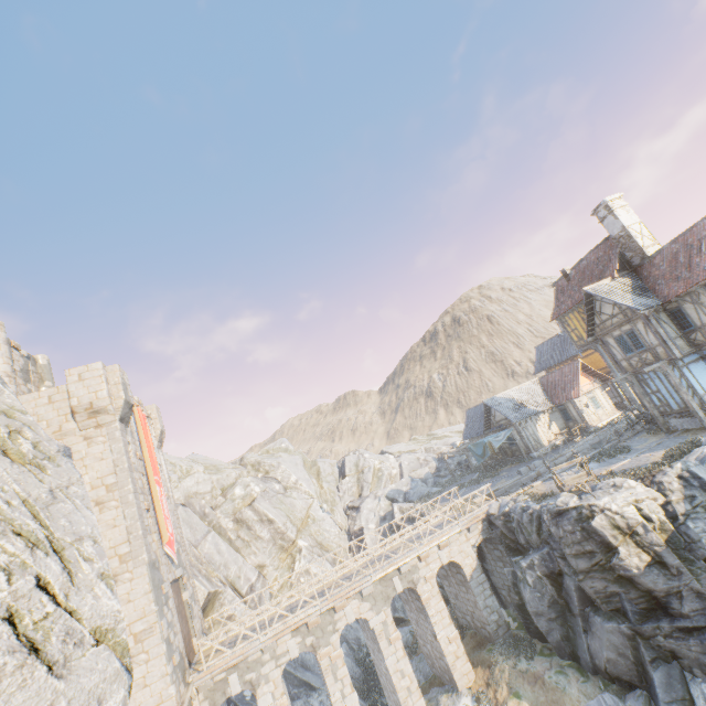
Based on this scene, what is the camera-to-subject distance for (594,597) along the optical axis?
1536 centimetres

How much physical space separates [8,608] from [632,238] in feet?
105

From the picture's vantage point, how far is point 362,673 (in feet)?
82.5

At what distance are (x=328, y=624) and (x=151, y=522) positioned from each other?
10193 mm

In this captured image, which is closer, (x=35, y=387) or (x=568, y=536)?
(x=568, y=536)

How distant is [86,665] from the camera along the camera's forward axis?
7656 mm

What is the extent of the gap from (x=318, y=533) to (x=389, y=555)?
53.1ft

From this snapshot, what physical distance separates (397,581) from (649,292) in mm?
22301

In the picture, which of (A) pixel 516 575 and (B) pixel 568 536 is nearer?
(B) pixel 568 536

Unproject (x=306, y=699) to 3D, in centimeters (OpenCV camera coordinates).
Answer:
(-277, 2052, 2088)

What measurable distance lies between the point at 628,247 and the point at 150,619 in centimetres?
3296

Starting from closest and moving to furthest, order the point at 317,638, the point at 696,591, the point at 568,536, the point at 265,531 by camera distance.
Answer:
the point at 696,591
the point at 568,536
the point at 317,638
the point at 265,531

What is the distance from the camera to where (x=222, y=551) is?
93.4 feet

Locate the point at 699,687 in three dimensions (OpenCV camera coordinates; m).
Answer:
(12.45, 12.01, 12.66)

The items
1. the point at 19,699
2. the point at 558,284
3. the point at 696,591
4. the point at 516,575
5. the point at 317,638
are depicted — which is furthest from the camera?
the point at 558,284

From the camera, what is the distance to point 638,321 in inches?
827

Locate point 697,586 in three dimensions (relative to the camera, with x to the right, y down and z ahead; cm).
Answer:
(1264, 856, 1295)

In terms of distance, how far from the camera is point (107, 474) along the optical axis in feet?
52.2

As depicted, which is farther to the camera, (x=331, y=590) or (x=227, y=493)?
(x=227, y=493)

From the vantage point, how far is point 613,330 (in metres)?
22.8

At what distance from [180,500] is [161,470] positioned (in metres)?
9.84

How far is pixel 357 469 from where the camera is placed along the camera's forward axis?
43.5 m

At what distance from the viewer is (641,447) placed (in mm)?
21109
